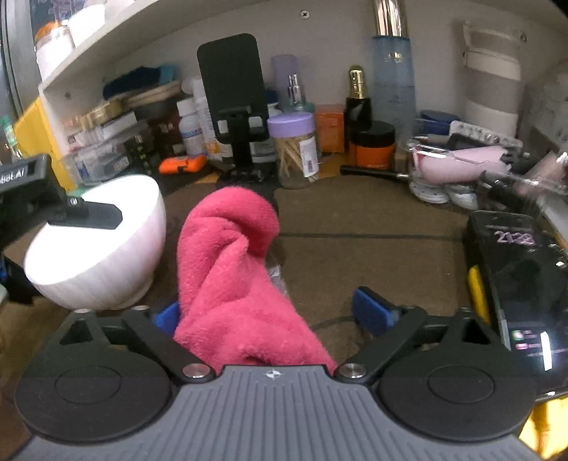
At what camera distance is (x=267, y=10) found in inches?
11.07

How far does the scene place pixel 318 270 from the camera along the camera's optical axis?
0.182 m

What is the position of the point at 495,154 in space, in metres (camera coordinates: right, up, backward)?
(0.192, 0.067, -0.162)

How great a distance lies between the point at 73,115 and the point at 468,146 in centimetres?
62.2

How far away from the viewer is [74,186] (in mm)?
407

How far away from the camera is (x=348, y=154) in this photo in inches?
12.75

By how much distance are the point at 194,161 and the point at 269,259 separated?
20.2 cm

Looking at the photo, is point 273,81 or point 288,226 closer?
point 288,226

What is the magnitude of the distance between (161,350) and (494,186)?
257 mm

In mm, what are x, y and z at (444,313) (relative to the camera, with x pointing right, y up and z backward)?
(106, -51, -135)

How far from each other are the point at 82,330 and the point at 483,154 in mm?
285

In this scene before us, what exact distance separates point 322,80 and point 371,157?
5.91 inches

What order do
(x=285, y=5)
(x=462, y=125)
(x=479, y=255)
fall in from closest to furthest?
1. (x=479, y=255)
2. (x=462, y=125)
3. (x=285, y=5)

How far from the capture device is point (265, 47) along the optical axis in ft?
1.056

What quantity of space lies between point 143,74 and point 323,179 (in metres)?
0.361

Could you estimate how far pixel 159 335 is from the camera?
70 millimetres

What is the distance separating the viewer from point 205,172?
346 mm

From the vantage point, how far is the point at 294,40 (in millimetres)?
303

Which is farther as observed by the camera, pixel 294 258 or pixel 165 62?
pixel 165 62

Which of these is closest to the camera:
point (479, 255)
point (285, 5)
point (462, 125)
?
point (479, 255)

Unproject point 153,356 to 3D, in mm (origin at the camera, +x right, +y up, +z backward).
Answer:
(-34, -35, -62)

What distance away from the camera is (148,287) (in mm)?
180

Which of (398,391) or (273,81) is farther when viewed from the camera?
(273,81)
